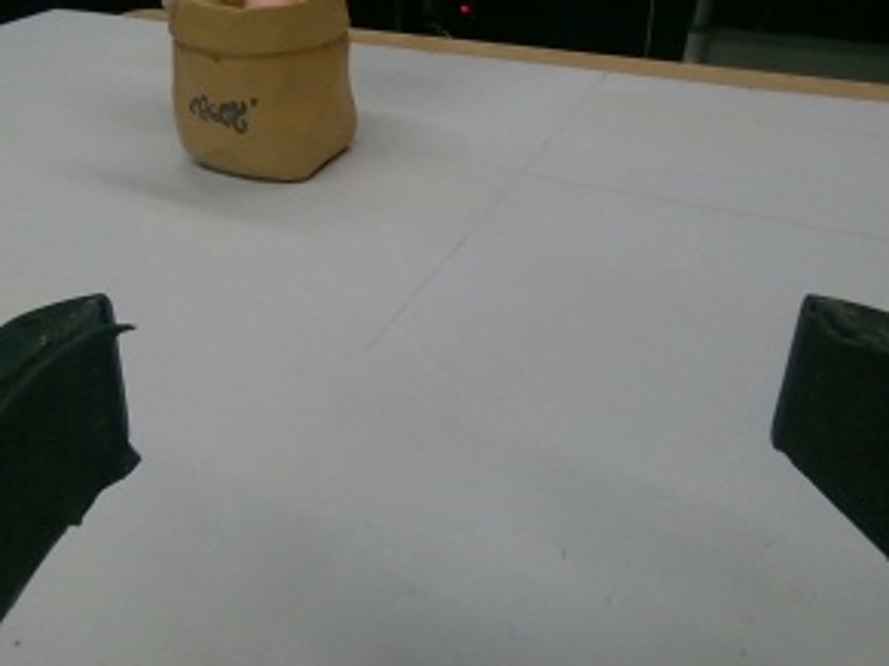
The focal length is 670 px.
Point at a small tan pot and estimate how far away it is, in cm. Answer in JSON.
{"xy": [264, 74], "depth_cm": 27.1}
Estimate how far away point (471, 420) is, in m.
0.181
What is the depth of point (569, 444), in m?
0.173
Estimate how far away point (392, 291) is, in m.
0.230
